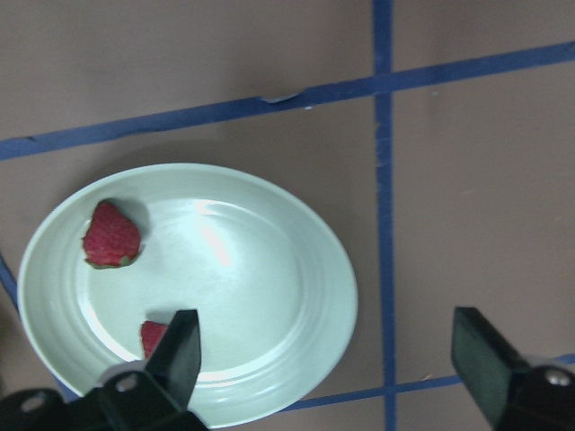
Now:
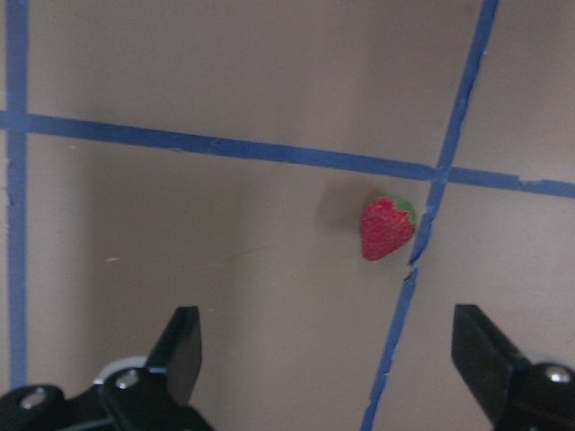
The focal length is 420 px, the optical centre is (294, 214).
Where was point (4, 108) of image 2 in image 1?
[371, 73]
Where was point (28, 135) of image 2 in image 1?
[393, 94]
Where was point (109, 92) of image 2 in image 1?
[467, 26]
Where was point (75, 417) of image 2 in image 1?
on the gripper
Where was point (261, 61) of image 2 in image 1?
out of view
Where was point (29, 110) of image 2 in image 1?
[393, 69]
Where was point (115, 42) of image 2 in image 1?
out of view
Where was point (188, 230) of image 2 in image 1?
[540, 146]
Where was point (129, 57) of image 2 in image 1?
out of view
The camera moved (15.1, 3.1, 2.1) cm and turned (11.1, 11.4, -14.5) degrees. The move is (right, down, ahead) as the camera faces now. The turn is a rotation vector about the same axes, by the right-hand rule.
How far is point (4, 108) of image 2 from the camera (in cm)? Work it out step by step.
Match in image 1: (371, 73)
Lens distortion: small
Corrected for the turn = (371, 73) rotated by (-11.1, -11.4, 14.5) degrees = (307, 172)
Parallax in x = 307 - 4 = 303 px
Pixels from centre = 307 - 294 = 13 px
Depth = (focal length × move right - pixels from centre × move ahead) / parallax = (420 × 15.1 - 13 × 2.1) / 303 = (6342 - 27.3) / 303 = 6314.7 / 303 = 20.8 cm
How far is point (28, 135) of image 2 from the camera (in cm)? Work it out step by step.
Match in image 1: (393, 94)
Lens distortion: small
Corrected for the turn = (393, 94) rotated by (-11.1, -11.4, 14.5) degrees = (322, 196)
Parallax in x = 322 - 28 = 294 px
Pixels from centre = 322 - 294 = 28 px
Depth = (focal length × move right - pixels from centre × move ahead) / parallax = (420 × 15.1 - 28 × 2.1) / 294 = (6342 - 58.8) / 294 = 6283.2 / 294 = 21.4 cm
